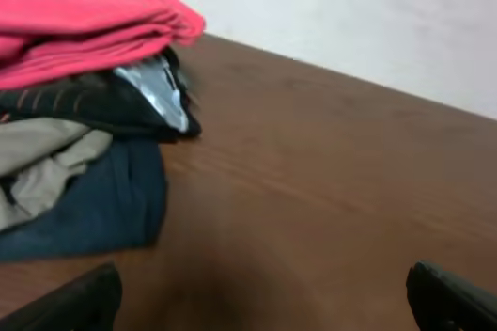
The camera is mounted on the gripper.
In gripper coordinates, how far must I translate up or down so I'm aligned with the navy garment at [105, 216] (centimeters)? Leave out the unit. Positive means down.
5.2
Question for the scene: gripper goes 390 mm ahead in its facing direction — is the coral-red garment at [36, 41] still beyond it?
No.
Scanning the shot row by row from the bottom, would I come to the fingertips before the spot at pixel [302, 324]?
No.
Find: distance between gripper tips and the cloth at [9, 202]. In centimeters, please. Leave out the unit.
18.9
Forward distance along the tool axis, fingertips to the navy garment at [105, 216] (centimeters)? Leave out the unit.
10.7
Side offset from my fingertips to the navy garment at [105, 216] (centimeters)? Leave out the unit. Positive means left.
11.2
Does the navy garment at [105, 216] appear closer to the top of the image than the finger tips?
Yes.
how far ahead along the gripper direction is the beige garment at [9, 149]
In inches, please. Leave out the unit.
4.2
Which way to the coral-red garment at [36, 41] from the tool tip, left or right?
left
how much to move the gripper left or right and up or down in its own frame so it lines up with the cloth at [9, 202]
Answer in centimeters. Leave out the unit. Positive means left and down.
[16.2, 3.2]
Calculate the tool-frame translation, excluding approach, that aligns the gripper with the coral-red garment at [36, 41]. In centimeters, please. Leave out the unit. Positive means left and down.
[17.3, -5.8]
